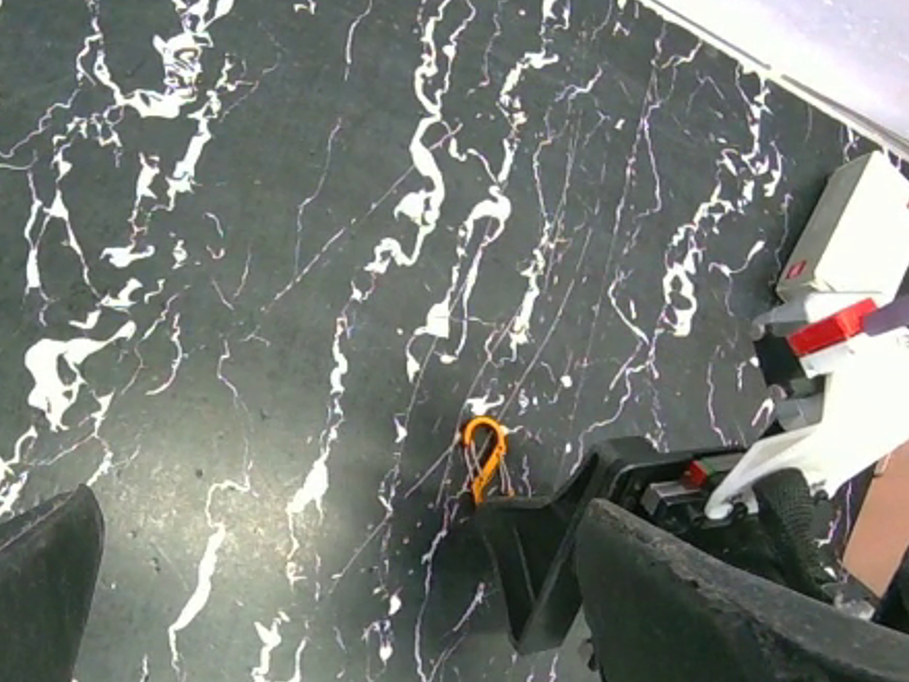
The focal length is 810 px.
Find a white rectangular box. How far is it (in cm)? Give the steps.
Location: (866, 226)
Edge pixels: (813, 216), (907, 263)
Size in pixels = √((907 - 813)² + (263 - 216)²) = 105 px
Actual size ≈ 6.1 cm
Depth = focal length × actual size / size in pixels = 810 × 6.1 / 105 = 47.1 cm
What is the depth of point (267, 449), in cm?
37.7
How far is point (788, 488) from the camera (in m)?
0.243
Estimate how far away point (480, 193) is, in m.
0.438
